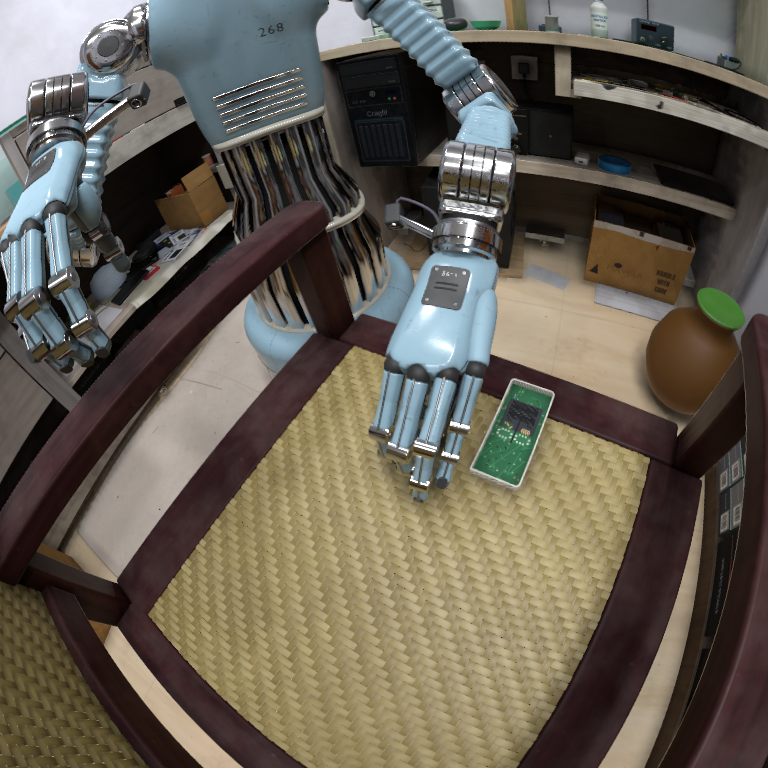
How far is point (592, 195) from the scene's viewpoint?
3.552 ft

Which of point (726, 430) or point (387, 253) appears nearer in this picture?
point (726, 430)

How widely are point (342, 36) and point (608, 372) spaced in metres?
1.440

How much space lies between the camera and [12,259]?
6.53 inches

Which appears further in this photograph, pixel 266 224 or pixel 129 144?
pixel 129 144

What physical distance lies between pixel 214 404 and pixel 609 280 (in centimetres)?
133.5

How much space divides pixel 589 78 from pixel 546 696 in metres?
1.117

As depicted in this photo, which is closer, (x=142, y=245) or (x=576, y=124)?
(x=576, y=124)

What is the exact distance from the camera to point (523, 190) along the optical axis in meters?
1.198

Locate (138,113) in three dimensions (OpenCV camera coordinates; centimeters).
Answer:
(-72.0, -79.3, 73.9)

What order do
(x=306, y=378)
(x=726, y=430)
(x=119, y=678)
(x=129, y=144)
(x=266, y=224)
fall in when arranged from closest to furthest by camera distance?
(x=119, y=678), (x=726, y=430), (x=266, y=224), (x=306, y=378), (x=129, y=144)

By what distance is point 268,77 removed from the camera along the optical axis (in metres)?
0.439

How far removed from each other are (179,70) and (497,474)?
69.4 cm

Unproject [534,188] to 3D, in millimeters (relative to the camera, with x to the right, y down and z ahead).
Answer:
(547, -710, 1172)

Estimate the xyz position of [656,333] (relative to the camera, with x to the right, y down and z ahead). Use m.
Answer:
(0.665, -0.123, 0.750)

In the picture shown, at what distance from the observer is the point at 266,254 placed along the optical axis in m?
0.346

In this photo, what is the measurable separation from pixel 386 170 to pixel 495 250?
1.106m

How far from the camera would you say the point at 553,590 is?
10.83 inches

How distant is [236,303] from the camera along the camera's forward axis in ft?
1.106

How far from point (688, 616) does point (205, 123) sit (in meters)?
1.307

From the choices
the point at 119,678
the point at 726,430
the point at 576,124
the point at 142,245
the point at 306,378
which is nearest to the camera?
the point at 119,678

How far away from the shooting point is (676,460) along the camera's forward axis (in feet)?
1.012

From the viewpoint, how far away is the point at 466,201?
0.309 m
